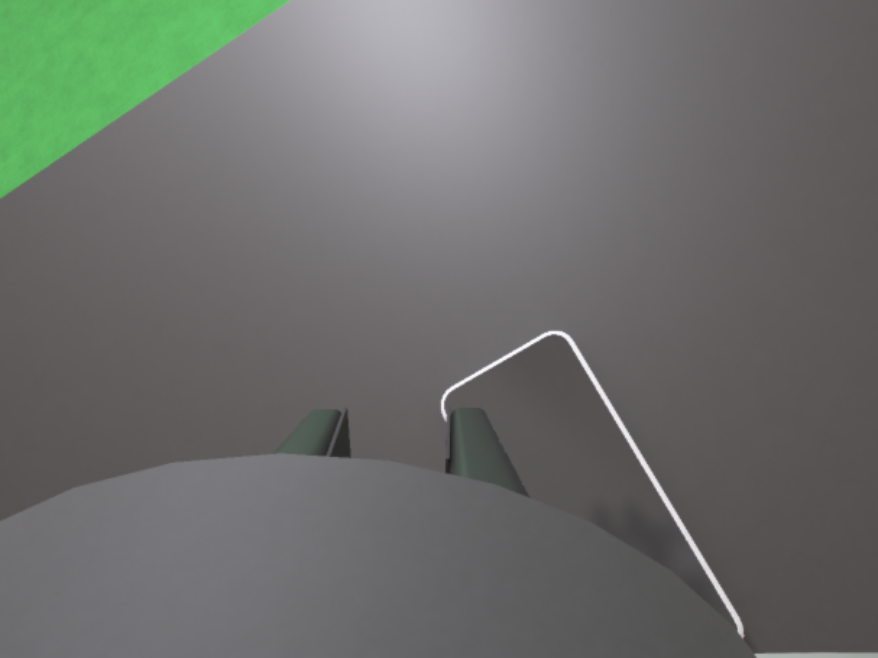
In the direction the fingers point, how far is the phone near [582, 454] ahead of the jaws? About 15.2 centimetres
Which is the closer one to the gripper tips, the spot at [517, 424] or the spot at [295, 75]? The spot at [517, 424]
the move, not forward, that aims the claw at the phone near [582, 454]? Right by 6.5 centimetres, down by 9.5 centimetres
